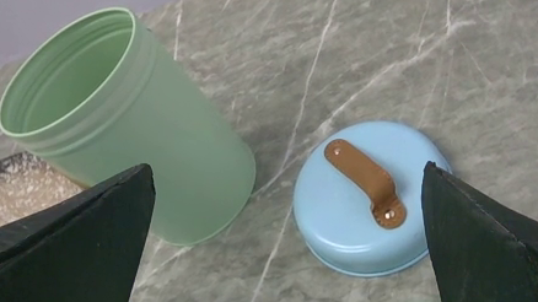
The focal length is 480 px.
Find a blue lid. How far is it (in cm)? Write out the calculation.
Position in the image: (343, 233)
Edges: (346, 272), (387, 122)
Size in the image = sqrt((387 - 346)^2 + (272 - 122)^2) = 156 px
Real size: about 10.5 cm
Distance from the camera = focal length * real size / size in the image = 480 * 10.5 / 156 = 32.3 cm
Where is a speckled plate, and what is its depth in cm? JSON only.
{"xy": [17, 187], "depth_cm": 50.5}
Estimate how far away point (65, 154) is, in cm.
28.4
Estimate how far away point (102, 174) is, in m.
0.301
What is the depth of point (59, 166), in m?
0.297
